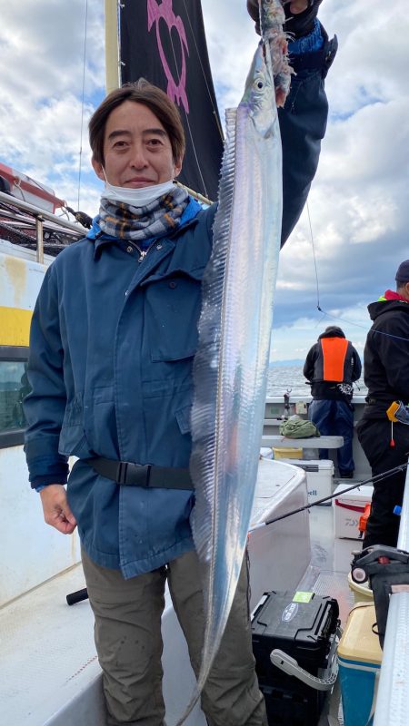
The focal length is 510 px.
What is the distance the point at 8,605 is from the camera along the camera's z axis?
3.03 m

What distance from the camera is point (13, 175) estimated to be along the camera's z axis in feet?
19.1

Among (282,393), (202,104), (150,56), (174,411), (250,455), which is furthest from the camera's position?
(282,393)

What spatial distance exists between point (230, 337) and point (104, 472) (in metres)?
0.76

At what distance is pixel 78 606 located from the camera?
2896mm

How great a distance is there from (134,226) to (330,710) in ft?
9.09

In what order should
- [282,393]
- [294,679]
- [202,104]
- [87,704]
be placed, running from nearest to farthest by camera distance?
1. [87,704]
2. [294,679]
3. [202,104]
4. [282,393]

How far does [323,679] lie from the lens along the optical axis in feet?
8.26

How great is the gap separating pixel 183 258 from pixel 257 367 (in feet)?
2.06

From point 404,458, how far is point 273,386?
16347 mm

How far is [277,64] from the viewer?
1.26m

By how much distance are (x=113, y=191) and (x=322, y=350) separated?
796cm

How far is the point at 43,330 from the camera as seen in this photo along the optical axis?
1941mm

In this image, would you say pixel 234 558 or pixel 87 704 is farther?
pixel 87 704

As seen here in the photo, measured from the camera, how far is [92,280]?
5.66ft

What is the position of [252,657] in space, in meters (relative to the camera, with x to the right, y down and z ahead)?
(0.16, 1.01, 1.72)

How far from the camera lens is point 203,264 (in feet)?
5.26

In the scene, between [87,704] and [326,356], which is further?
[326,356]

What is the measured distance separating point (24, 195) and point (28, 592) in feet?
14.5

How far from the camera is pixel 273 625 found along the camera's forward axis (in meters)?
2.68

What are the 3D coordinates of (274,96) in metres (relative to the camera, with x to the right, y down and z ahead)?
(0.17, -0.65, 1.23)

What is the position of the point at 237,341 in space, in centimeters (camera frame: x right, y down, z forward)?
(7, -5, 112)
